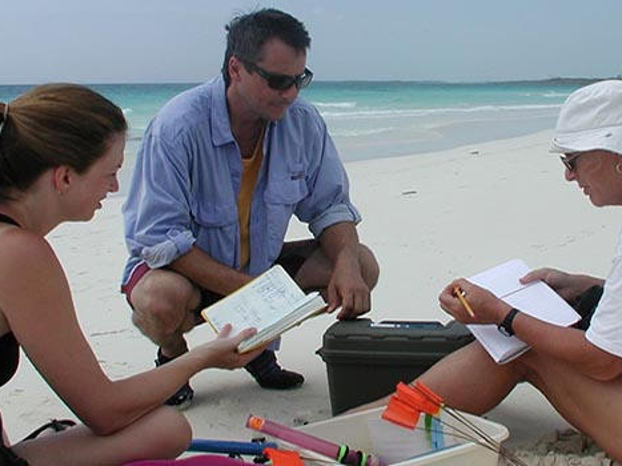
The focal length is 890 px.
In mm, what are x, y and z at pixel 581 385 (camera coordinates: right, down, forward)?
(750, 424, 2437)

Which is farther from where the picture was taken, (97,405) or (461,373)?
(461,373)

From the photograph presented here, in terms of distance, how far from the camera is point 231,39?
3379 mm

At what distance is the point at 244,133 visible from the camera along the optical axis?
350cm

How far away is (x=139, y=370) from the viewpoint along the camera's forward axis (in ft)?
12.5

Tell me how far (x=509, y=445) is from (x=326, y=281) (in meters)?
1.05

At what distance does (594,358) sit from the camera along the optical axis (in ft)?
7.39

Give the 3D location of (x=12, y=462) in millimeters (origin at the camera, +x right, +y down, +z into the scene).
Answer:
(-645, 498, 1972)

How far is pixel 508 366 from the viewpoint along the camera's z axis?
265 cm

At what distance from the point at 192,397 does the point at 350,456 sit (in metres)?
1.24

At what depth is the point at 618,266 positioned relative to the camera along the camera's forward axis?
214 centimetres

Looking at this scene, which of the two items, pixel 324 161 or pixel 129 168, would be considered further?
pixel 129 168

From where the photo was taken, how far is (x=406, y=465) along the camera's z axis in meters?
2.18

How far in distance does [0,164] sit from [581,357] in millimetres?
1495

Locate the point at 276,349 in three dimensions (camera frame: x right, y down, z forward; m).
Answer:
(-0.15, 0.49, 3.79)

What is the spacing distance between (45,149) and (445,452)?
1.21 meters

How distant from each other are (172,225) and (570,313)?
146cm

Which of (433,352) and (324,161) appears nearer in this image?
(433,352)

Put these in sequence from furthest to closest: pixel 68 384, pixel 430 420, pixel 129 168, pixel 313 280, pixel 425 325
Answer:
pixel 129 168, pixel 313 280, pixel 425 325, pixel 430 420, pixel 68 384

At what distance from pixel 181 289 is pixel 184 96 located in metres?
0.73

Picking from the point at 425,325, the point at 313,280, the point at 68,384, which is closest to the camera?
the point at 68,384

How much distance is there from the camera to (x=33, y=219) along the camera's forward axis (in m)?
2.13

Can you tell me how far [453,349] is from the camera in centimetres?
296
